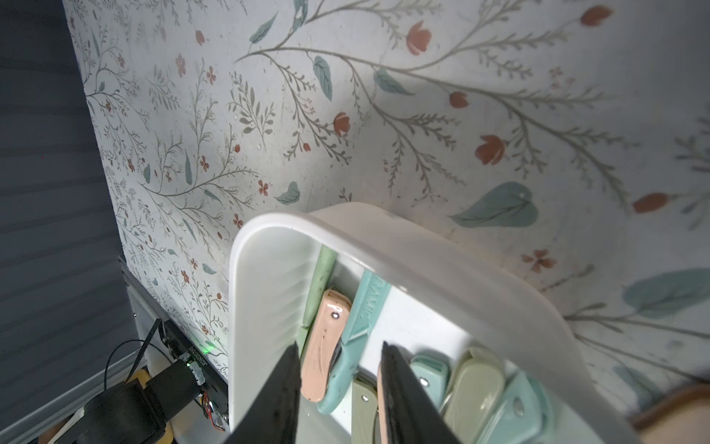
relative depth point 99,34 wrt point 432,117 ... 174 mm
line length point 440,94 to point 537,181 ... 53 mm
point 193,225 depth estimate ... 287 mm
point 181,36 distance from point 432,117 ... 220 mm
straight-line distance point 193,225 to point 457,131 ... 288 mm
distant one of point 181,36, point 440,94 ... point 181,36
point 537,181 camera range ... 101 mm
